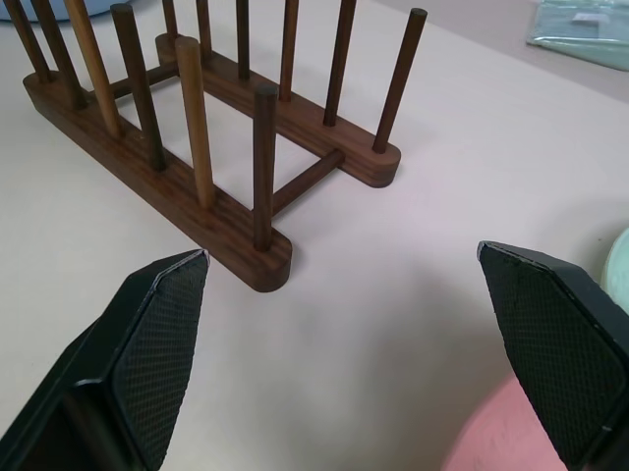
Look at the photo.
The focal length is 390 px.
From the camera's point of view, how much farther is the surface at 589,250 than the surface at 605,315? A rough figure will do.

146 millimeters.

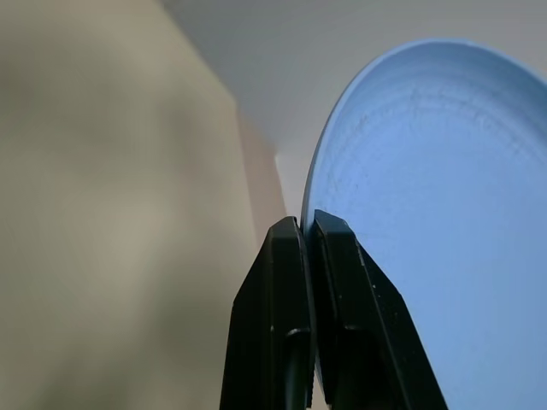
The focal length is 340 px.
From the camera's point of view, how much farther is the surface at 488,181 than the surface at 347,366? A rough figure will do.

94 millimeters.

